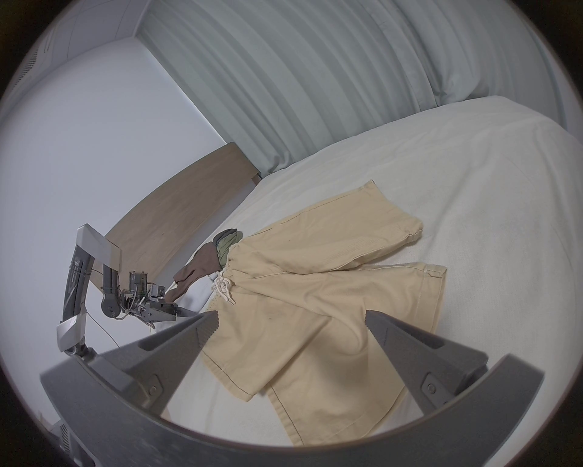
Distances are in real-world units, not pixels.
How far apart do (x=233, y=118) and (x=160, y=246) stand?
1131 millimetres

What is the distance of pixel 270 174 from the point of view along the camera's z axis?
1.365 meters

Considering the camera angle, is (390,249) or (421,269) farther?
(390,249)

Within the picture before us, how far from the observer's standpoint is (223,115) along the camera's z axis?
1.088 meters

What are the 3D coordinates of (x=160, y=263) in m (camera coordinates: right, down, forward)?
(-0.787, 0.178, 0.777)

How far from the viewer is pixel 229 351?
8.98 inches

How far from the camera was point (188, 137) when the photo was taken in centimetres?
105.5

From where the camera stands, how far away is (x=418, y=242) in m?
0.181

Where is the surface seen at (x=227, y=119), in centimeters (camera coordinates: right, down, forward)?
(-53.4, -97.7, 110.5)

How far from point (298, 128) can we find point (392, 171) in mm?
964

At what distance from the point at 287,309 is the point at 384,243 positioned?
0.171 metres

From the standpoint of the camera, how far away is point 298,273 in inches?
10.22

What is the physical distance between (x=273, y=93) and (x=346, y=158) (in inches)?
32.46

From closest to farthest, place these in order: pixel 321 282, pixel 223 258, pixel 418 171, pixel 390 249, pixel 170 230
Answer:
pixel 390 249, pixel 321 282, pixel 418 171, pixel 223 258, pixel 170 230

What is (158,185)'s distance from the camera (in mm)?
883

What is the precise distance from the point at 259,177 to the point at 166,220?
910 mm

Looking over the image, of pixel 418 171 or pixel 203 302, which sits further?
pixel 203 302

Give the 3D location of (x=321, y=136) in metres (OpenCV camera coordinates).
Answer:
(0.227, -0.707, 1.030)

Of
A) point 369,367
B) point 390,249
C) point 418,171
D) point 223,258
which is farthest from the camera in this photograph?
point 223,258

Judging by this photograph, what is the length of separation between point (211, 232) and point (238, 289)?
858 millimetres

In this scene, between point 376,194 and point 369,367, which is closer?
point 369,367

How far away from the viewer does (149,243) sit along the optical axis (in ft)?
2.466

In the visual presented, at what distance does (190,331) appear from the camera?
0.062 m
